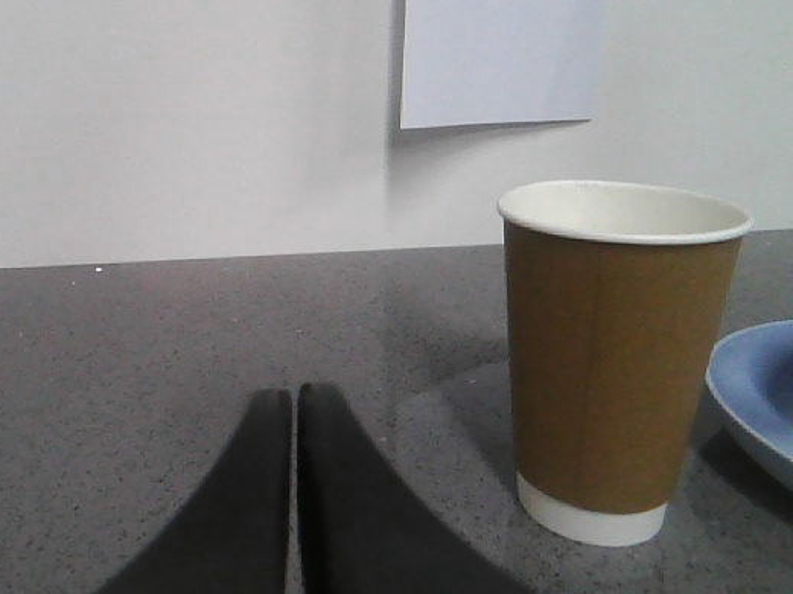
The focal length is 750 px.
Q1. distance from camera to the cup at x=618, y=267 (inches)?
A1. 9.9 inches

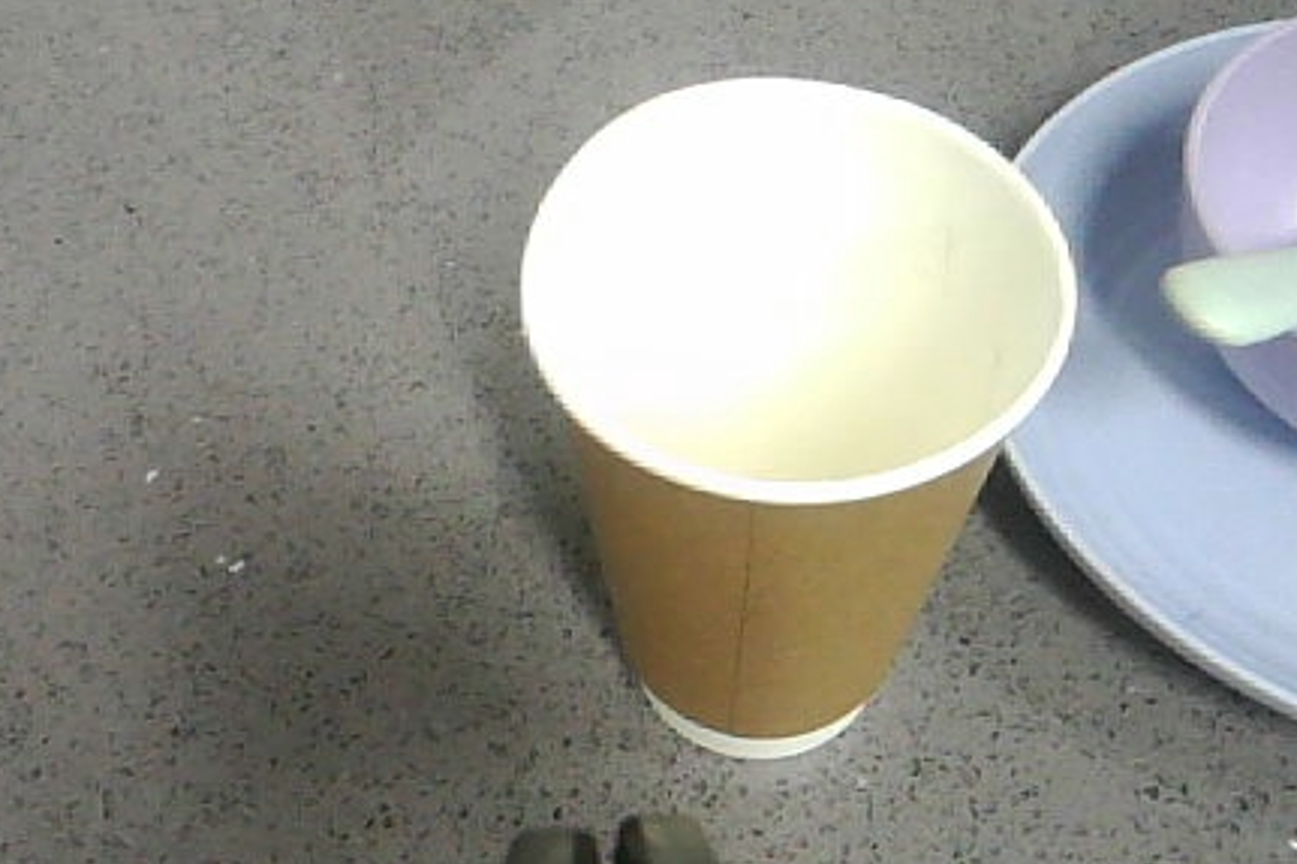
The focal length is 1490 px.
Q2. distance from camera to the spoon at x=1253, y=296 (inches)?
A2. 11.6 inches

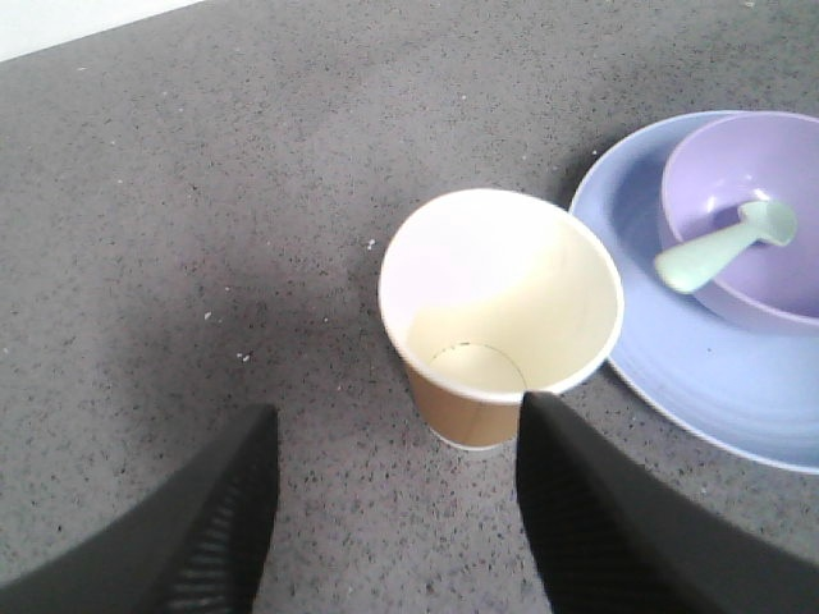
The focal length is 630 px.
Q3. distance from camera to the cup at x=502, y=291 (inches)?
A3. 11.4 inches

